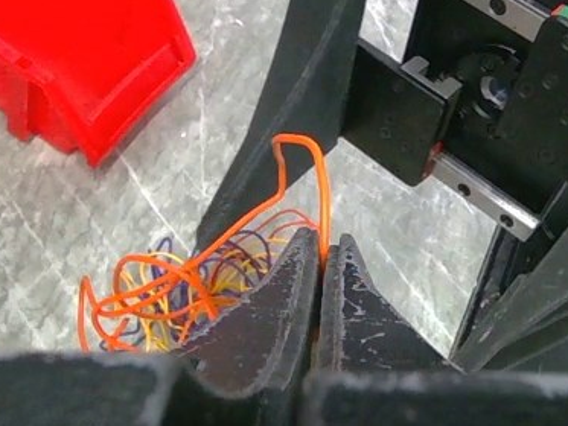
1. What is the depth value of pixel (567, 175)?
19.9 centimetres
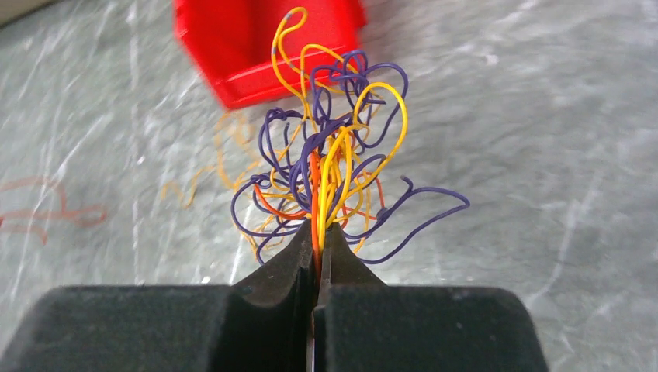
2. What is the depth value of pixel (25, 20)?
42.7 centimetres
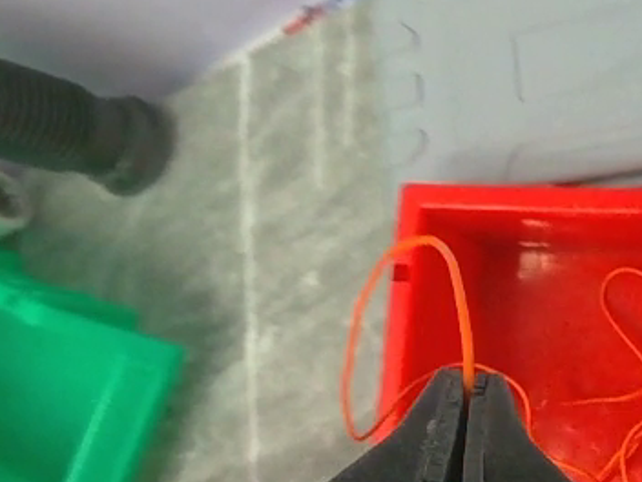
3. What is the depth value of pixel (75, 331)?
38.4 centimetres
